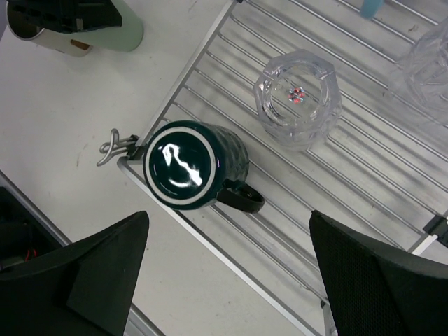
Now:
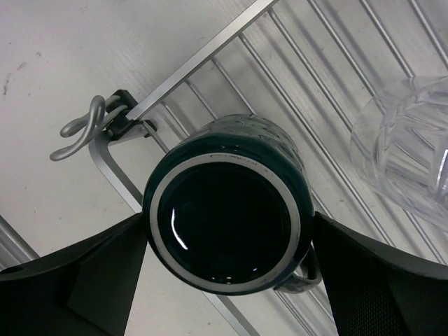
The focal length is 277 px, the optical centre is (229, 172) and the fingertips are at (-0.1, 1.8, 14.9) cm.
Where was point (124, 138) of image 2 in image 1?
[137, 158]
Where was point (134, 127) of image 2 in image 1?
[140, 150]
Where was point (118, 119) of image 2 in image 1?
[131, 147]
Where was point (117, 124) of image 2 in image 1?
[131, 151]
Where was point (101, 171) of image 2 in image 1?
[126, 174]
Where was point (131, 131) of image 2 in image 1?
[139, 153]
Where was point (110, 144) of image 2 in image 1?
[129, 161]
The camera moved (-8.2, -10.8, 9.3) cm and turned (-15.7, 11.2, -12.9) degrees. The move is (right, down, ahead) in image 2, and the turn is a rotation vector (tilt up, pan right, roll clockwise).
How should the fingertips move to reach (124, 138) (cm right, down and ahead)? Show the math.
Same point in image 1: (137, 158)
Lens distortion: small
Corrected for the turn = (137, 158) rotated by (15.7, -11.2, 12.9) degrees = (79, 43)
Disparity in y = 43 - 138 = -95 px
Pixels from centre = 43 - 172 = -129 px
Depth = (focal length * move down - pixels from centre * move ahead) / disparity = (277 * (-10.8) - (-129) * 9.3) / (-95) = (-2991.6 - (-1199.7)) / (-95) = -1791.9 / (-95) = 18.9 cm
Right of the camera = (x - centre x) * depth / focal length = (124 - 229) * 18.9 / 277 = -7.2 cm
Down from the camera = (y - centre y) * depth / focal length = (138 - 172) * 18.9 / 277 = -2.3 cm
Offset = (right, down, depth) - fingertips = (-7.2, -2.3, 18.9) - (-0.1, 1.8, 14.9) = (-7.1, -4.1, 4.0) cm
Would closing now pinch that exact spot? no
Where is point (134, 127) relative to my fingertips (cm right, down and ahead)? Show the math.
Same point in image 1: (140, 150)
Lens distortion: small
Corrected for the turn = (140, 150) rotated by (15.7, -11.2, 12.9) degrees = (84, 34)
Disparity in y = 34 - 127 = -93 px
Pixels from centre = 34 - 172 = -138 px
Depth = (focal length * move down - pixels from centre * move ahead) / disparity = (277 * (-10.8) - (-138) * 9.3) / (-93) = (-2991.6 - (-1283.4)) / (-93) = -1708.2 / (-93) = 18.4 cm
Right of the camera = (x - centre x) * depth / focal length = (134 - 229) * 18.4 / 277 = -6.3 cm
Down from the camera = (y - centre y) * depth / focal length = (127 - 172) * 18.4 / 277 = -3.0 cm
Offset = (right, down, depth) - fingertips = (-6.3, -3.0, 18.4) - (-0.1, 1.8, 14.9) = (-6.2, -4.8, 3.5) cm
Would closing now pinch that exact spot? no
